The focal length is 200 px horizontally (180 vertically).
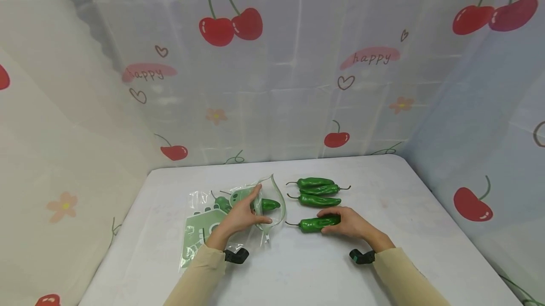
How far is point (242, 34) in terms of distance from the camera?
0.49m

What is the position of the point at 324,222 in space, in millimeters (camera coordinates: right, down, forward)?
(153, 219, 579)

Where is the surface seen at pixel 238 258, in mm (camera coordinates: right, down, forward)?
(-74, 274, 473)

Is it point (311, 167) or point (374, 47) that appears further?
point (311, 167)

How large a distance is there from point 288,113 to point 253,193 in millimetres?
307

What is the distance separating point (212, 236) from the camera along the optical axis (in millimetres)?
473

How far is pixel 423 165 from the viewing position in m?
0.72

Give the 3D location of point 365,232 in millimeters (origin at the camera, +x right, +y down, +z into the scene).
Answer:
(230, 216, 496)

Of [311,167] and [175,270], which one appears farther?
[311,167]

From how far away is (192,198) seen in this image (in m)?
0.68

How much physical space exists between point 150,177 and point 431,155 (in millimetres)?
1010

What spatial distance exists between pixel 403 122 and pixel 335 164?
28.5cm

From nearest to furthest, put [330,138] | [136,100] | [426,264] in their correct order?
[426,264] < [136,100] < [330,138]

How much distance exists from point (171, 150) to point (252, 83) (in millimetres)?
413

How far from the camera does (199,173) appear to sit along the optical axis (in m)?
0.80

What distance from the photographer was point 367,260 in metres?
0.47

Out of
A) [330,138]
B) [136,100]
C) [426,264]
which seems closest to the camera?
[426,264]

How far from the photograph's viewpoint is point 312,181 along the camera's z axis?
691 mm

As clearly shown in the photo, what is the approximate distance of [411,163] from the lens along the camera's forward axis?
0.77m

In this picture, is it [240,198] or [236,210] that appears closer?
[236,210]

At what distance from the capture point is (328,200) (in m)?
0.62

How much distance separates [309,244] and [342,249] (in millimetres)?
86

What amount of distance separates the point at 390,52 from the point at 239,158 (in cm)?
61.0
